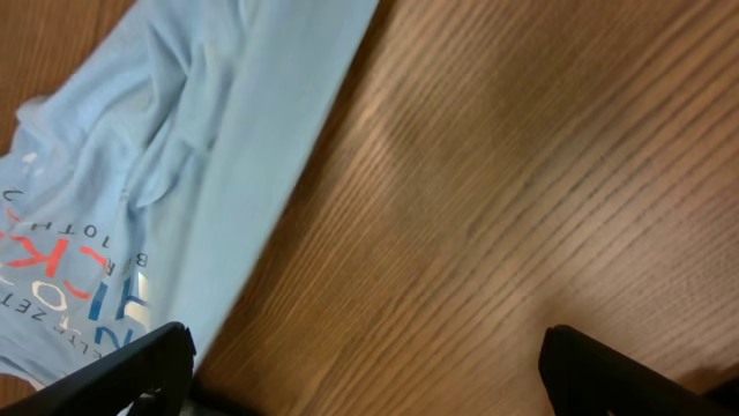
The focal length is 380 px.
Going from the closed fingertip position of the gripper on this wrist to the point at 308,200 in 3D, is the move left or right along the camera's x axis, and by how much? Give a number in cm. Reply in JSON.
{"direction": "left", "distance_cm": 4.0}

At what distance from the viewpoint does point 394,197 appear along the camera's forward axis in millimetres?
251

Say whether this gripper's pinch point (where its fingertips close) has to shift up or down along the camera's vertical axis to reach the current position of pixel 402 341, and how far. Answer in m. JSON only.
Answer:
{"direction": "down", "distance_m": 0.071}

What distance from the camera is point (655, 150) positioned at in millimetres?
208

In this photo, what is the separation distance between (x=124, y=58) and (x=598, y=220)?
0.315m

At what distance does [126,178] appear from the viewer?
11.46 inches

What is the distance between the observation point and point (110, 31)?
0.251 meters

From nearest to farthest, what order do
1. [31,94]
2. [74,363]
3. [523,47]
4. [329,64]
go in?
[523,47], [329,64], [31,94], [74,363]

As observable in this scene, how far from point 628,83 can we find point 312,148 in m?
0.186

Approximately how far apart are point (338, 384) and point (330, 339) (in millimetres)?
49

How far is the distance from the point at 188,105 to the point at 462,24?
18.2cm

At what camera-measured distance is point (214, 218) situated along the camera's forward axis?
287mm

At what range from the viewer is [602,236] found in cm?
23.2

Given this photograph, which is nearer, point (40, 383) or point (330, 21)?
point (330, 21)

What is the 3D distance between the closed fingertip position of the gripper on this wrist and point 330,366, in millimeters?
247

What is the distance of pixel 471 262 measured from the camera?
25.7 cm

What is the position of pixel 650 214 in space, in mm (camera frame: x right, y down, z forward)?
(169, 5, 221)

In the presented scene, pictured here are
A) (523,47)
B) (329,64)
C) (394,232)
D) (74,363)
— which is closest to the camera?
(523,47)

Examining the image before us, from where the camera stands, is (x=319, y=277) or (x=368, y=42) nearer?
(x=368, y=42)

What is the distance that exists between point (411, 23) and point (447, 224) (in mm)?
125

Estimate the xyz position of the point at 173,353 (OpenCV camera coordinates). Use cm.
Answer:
(-4.5, 3.4, 8.7)

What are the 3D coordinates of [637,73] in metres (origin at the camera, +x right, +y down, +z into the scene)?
(0.144, -0.071, 0.197)

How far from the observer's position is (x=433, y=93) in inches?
8.74

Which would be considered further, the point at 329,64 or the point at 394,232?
the point at 394,232

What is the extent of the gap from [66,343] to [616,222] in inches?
19.94

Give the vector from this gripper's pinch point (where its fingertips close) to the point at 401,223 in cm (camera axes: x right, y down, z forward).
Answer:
(2.4, -2.3, 16.2)

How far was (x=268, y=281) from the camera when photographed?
0.299 m
